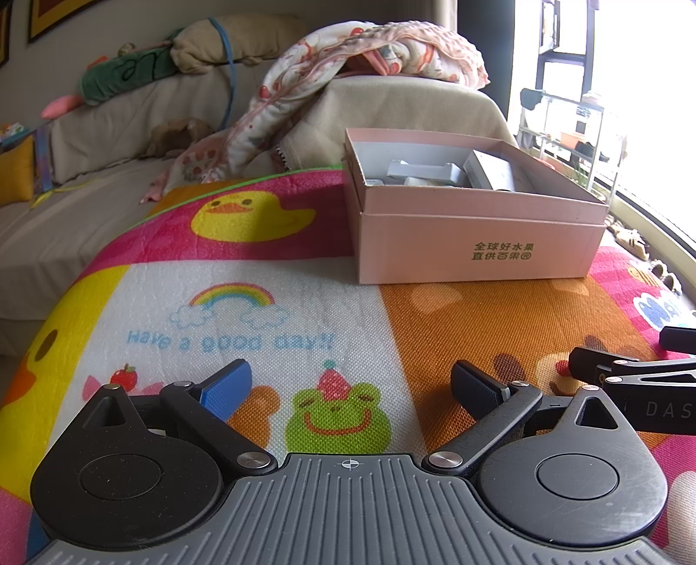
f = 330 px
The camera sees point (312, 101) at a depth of 41.4 centimeters.
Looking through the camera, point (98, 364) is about 14.5 centimeters away.
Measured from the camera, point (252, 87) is 84.3 centimeters away.
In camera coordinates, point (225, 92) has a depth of 83.8 centimeters.
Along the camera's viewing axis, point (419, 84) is 38.2 centimeters out.
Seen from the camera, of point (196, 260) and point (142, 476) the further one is point (196, 260).
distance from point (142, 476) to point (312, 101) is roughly 47.9 centimeters
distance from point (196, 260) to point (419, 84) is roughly 36.9 centimeters
